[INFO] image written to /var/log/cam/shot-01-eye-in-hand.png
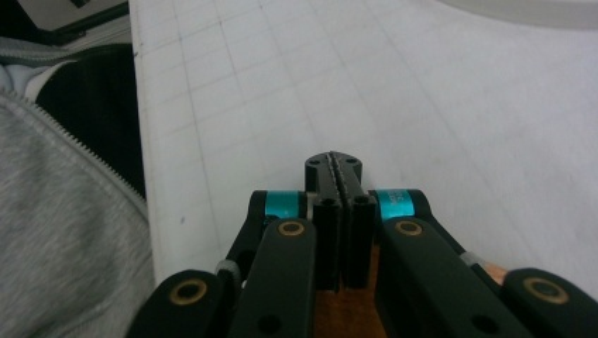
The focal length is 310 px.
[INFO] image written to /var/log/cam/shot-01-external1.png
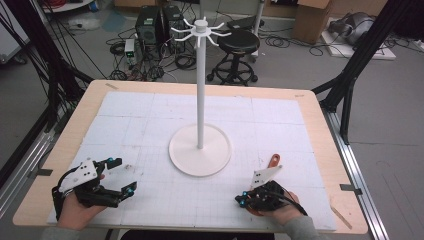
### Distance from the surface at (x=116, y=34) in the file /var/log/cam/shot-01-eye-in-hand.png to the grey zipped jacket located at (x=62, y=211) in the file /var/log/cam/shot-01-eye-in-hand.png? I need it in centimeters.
As the crow flies, the grey zipped jacket located at (x=62, y=211) in the file /var/log/cam/shot-01-eye-in-hand.png to the surface at (x=116, y=34) in the file /var/log/cam/shot-01-eye-in-hand.png is 129.0 centimetres.

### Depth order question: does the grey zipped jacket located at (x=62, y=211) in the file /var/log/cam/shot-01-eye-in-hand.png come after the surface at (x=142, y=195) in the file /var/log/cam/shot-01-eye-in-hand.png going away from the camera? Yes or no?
no

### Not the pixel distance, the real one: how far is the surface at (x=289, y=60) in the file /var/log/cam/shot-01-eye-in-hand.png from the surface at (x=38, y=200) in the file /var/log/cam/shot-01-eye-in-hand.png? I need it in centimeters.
The surface at (x=38, y=200) in the file /var/log/cam/shot-01-eye-in-hand.png lies at a distance from the surface at (x=289, y=60) in the file /var/log/cam/shot-01-eye-in-hand.png of about 17.6 centimetres.

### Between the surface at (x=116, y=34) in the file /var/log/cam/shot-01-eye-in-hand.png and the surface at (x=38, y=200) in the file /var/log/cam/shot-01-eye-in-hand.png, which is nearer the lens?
Of the surface at (x=38, y=200) in the file /var/log/cam/shot-01-eye-in-hand.png and the surface at (x=116, y=34) in the file /var/log/cam/shot-01-eye-in-hand.png, the one in front from the camera's view is the surface at (x=38, y=200) in the file /var/log/cam/shot-01-eye-in-hand.png.

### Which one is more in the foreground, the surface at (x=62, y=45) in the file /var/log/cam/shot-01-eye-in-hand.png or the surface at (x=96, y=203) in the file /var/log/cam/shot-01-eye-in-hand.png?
Between the surface at (x=62, y=45) in the file /var/log/cam/shot-01-eye-in-hand.png and the surface at (x=96, y=203) in the file /var/log/cam/shot-01-eye-in-hand.png, the lens is nearest to the surface at (x=96, y=203) in the file /var/log/cam/shot-01-eye-in-hand.png.

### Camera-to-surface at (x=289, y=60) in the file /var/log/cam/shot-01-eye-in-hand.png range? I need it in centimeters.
Relative to the camera, the surface at (x=289, y=60) in the file /var/log/cam/shot-01-eye-in-hand.png sits at a depth of 14.3 centimetres.

